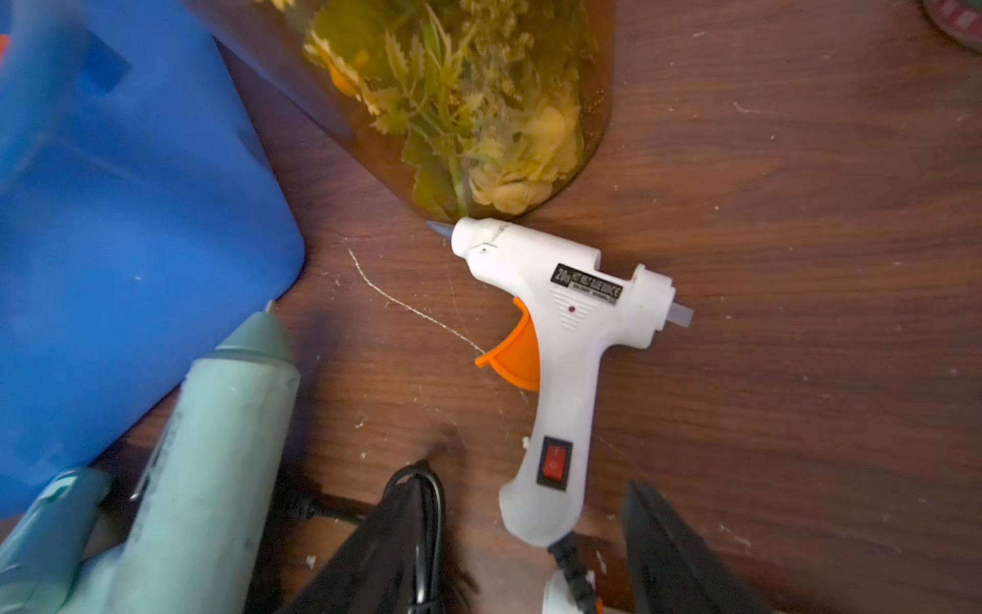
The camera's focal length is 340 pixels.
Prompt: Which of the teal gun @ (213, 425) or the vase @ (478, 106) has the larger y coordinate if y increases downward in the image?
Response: the teal gun

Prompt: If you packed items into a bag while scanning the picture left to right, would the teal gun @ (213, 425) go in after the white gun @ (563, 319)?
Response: no

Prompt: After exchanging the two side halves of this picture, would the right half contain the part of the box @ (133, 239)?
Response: yes

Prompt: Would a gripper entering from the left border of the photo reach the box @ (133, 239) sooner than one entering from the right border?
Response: yes

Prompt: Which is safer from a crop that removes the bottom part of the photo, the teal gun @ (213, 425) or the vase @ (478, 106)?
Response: the vase

